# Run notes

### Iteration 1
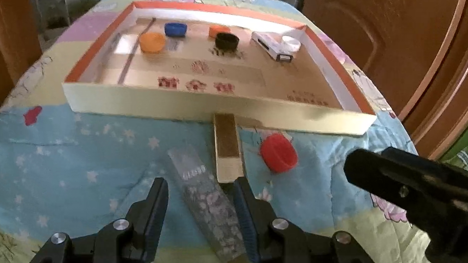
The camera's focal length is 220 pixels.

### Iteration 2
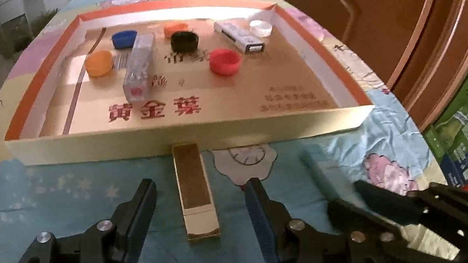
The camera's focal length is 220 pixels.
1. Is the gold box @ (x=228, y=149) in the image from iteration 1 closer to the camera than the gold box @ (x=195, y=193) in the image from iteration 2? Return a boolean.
False
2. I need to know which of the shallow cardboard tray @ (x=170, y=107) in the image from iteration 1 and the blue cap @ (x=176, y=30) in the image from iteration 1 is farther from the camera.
The blue cap.
